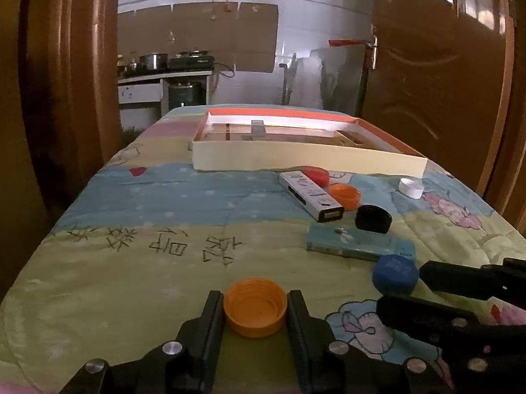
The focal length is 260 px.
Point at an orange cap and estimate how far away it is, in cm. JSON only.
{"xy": [255, 312], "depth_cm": 11.6}
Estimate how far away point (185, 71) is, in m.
1.45
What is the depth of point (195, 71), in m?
1.45
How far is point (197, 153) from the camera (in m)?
0.26
